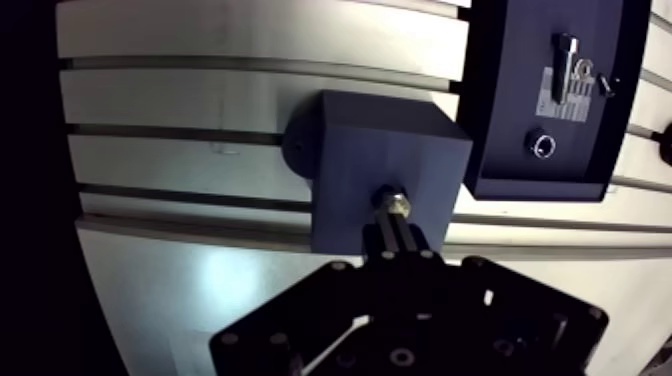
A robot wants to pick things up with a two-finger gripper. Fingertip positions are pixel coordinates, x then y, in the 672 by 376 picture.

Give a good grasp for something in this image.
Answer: [[541, 60], [581, 62]]

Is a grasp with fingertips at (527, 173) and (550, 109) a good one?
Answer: No

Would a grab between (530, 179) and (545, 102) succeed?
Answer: No

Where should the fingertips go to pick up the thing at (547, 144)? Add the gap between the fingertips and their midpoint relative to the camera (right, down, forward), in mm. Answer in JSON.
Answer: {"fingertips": [[514, 136], [562, 149]], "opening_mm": 47, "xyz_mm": [157, -35, 243]}

